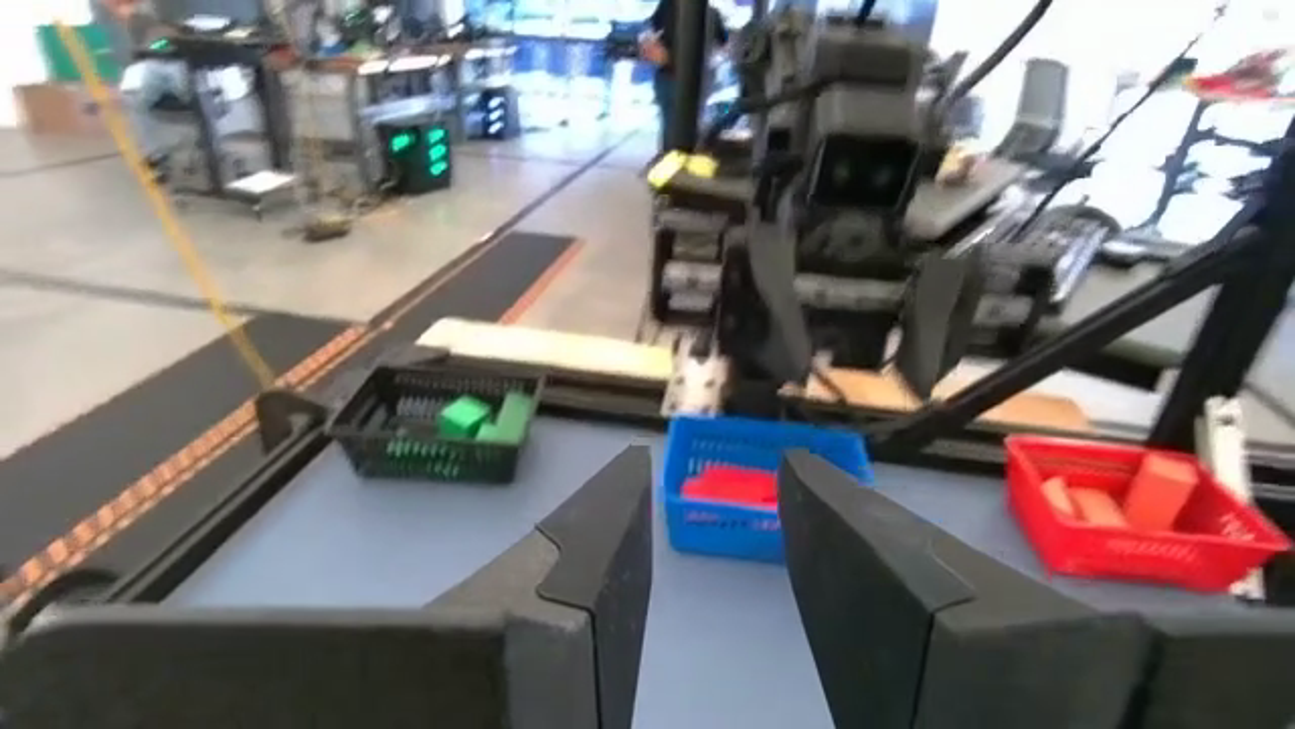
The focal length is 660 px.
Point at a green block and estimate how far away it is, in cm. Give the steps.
Location: (460, 418)
Opposite edges: (438, 417), (488, 417)
Size in pixels = 488 - 438 = 50 px
True size ~ 4.2 cm
Depth = focal length * true size / size in pixels = 660 * 4.2 / 50 = 55.4 cm
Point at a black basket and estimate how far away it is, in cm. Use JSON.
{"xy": [407, 444], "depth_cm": 50.6}
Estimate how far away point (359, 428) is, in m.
0.55
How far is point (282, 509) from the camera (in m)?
0.49
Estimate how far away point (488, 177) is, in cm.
507.0
